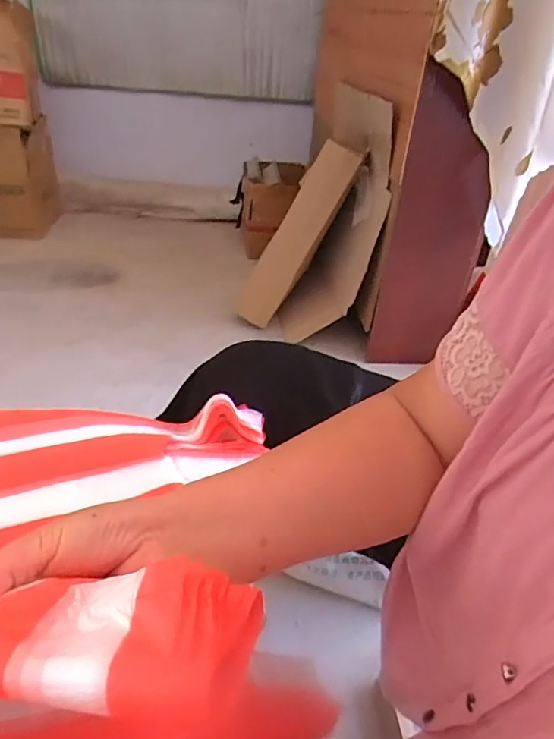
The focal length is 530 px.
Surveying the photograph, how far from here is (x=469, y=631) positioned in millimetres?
345

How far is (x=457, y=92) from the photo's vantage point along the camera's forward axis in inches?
44.39

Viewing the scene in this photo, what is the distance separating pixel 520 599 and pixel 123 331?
5.121 ft

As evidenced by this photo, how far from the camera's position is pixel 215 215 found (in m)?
2.54

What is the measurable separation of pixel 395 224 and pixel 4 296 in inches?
51.02

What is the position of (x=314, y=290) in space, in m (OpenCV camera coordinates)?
(0.115, -0.243, 1.610)

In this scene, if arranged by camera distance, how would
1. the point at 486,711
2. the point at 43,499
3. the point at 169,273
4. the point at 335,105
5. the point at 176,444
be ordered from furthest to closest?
the point at 169,273 > the point at 335,105 > the point at 176,444 > the point at 43,499 > the point at 486,711

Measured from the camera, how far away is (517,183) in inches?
46.57

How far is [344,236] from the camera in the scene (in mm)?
1480

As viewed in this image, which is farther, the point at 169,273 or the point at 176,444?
the point at 169,273

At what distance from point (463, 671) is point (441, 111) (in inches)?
44.45

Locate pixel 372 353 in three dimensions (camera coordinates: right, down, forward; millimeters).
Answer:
(282, -46, 1560)

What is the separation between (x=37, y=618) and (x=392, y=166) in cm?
128.4

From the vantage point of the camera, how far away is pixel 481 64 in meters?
1.11

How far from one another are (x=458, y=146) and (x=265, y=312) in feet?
2.35

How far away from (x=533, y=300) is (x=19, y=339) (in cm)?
158.9

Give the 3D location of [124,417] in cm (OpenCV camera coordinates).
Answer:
(-15.0, 4.7, 51.7)

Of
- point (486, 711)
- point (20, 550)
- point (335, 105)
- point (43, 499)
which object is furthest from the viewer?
point (335, 105)

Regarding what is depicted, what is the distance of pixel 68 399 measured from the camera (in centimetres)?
135.0

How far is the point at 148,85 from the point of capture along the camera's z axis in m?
2.31

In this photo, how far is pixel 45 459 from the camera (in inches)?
18.05

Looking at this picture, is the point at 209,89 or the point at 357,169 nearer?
the point at 357,169

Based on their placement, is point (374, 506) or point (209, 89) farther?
point (209, 89)
